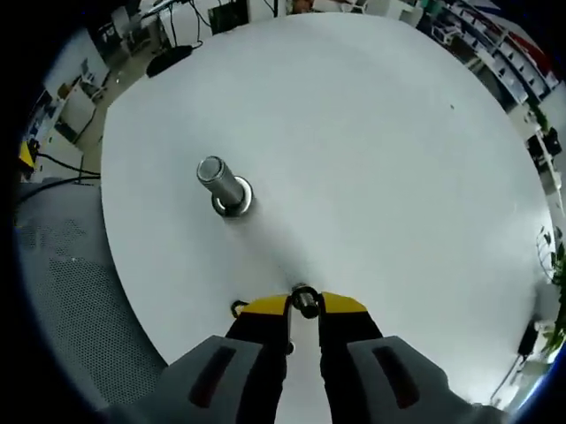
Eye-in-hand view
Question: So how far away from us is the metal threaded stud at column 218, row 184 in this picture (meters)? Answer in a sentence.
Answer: The z-distance from the camera to the metal threaded stud at column 218, row 184 is 0.108 m.

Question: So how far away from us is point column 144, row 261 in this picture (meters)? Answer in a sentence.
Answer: The z-distance from the camera to point column 144, row 261 is 0.146 m.

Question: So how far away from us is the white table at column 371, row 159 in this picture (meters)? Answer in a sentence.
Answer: The z-distance from the camera to the white table at column 371, row 159 is 0.180 m.

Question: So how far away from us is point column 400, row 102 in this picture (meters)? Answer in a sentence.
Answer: The z-distance from the camera to point column 400, row 102 is 0.210 m.

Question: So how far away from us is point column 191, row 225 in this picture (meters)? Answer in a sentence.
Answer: The z-distance from the camera to point column 191, row 225 is 0.158 m.

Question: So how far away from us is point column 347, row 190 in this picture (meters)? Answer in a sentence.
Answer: The z-distance from the camera to point column 347, row 190 is 0.171 m.

